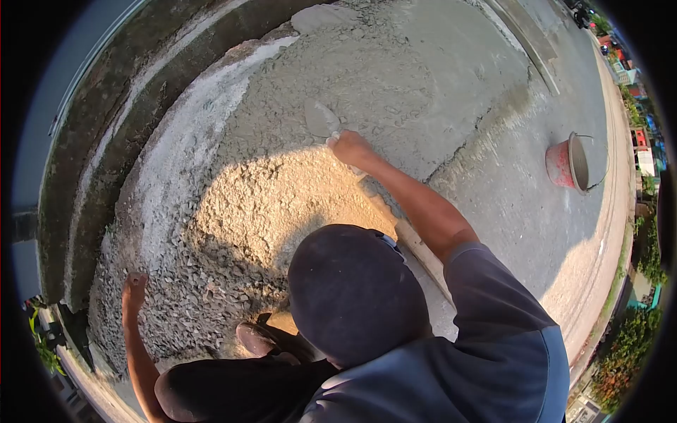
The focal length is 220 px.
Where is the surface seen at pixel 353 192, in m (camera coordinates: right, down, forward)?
(0.025, -0.075, 0.586)

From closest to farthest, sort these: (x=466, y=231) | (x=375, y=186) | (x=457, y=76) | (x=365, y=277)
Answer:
(x=365, y=277)
(x=466, y=231)
(x=375, y=186)
(x=457, y=76)

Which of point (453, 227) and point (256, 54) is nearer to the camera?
point (453, 227)

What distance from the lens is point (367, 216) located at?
1.940ft

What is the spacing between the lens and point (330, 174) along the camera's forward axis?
0.576 meters

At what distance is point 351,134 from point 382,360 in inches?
16.93

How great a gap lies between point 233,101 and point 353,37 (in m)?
0.463

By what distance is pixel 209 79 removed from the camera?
543 millimetres

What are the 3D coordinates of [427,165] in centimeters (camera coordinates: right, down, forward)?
(24.9, -16.1, 60.1)

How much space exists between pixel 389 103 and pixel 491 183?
0.439 meters

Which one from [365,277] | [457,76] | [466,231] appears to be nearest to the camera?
[365,277]

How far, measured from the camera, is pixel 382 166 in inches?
16.15

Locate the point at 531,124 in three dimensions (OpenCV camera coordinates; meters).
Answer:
(0.842, -0.429, 0.624)

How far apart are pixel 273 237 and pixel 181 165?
0.428 meters

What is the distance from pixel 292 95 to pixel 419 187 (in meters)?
0.449

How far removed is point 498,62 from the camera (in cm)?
58.9

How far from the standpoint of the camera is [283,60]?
1.760 feet

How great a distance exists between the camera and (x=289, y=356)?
1.638 ft

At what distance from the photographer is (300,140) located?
0.551 m

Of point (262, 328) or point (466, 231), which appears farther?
point (262, 328)

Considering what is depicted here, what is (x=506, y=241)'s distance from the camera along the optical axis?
646mm

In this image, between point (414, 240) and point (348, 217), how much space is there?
0.187 m
